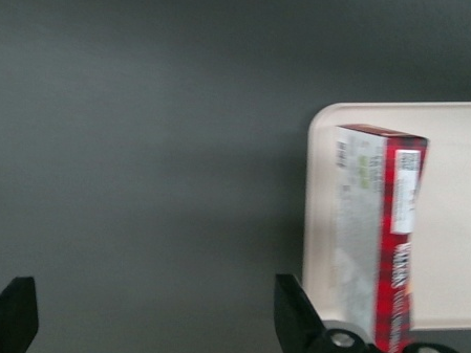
**Question:** Robot, how far are your fingertips from the box @ (379, 237)? Measure in cm. Just the number.
**Answer:** 28

**Question:** how much to nudge the hand left or right for the tray @ (468, 205)
Measure in cm. Just the number. Positive means right.
**Answer:** 34

**Question:** How much does the wrist need to advance for the fingertips to be even with the tray @ (468, 205)? Measure in cm. Just the number.
**Answer:** 29

